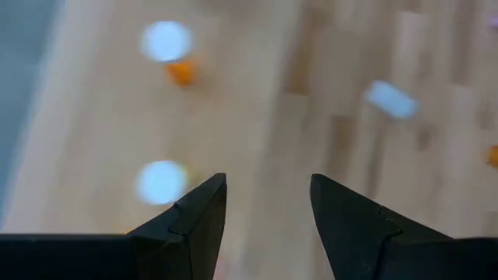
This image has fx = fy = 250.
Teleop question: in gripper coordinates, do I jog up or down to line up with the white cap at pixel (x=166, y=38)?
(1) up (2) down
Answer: (1)
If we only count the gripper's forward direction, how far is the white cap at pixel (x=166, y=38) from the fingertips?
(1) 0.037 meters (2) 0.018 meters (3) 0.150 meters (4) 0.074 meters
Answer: (4)
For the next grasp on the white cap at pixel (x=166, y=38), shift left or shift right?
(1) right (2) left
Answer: (2)
